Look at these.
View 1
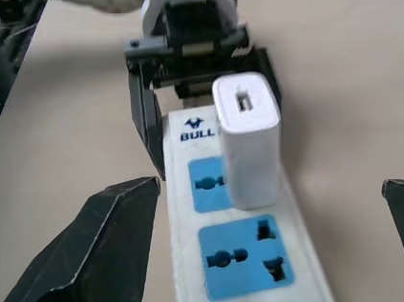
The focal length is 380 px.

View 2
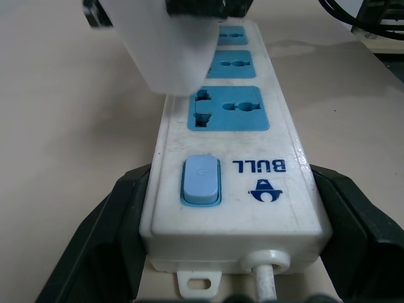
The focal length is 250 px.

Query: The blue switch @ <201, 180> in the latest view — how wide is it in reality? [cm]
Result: Approximately 1.2 cm.
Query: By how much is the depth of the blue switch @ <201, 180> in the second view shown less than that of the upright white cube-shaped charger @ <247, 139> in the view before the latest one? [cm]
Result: 7.6 cm.
